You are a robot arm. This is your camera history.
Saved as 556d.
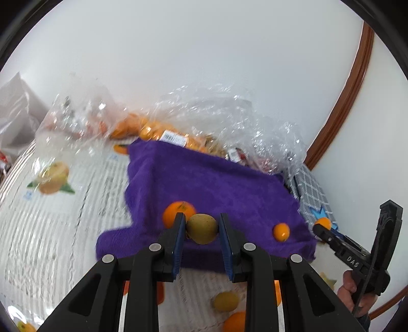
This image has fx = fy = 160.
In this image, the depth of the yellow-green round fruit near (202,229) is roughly 4.4 inches.
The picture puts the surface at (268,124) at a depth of 14.9 inches.
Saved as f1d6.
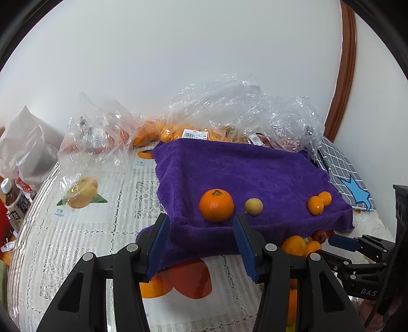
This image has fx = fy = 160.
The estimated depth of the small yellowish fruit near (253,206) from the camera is 8.0 inches.
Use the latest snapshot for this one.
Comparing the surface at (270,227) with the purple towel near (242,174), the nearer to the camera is the surface at (270,227).
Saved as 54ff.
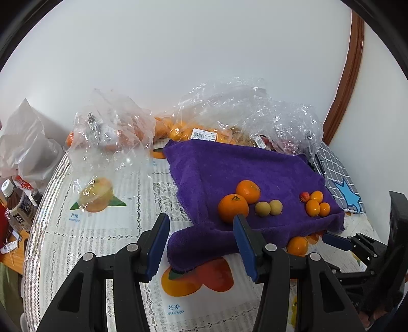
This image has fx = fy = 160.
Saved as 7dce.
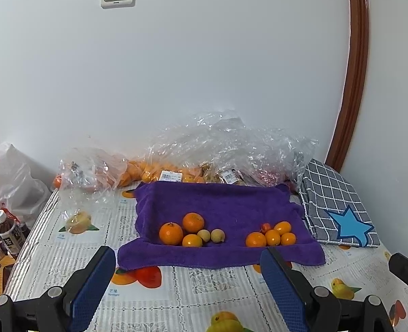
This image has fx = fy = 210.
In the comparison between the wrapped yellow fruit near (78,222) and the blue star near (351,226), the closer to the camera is the wrapped yellow fruit.
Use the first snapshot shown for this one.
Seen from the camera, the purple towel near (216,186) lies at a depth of 12.2 inches.
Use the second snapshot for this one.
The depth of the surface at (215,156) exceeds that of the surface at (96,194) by 4.8 inches.
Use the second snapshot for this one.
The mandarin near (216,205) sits 7.0 inches from the camera.
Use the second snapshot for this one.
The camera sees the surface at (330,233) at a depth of 7.9 inches.
